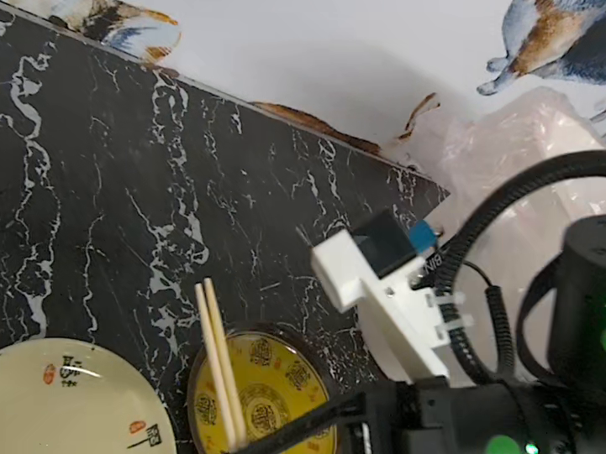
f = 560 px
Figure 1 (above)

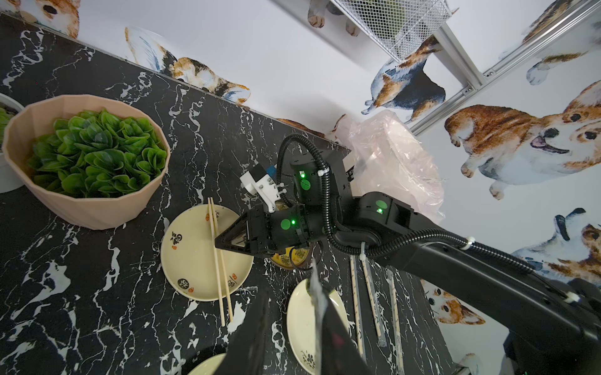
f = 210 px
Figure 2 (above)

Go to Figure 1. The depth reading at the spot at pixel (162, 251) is 480mm.
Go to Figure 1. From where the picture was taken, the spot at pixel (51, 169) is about 457mm away.
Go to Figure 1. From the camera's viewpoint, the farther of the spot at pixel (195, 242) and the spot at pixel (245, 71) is the spot at pixel (245, 71).
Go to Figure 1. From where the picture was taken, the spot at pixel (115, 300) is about 430mm away.
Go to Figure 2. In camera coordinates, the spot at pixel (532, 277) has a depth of 201mm.
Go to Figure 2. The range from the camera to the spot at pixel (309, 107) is 688mm.
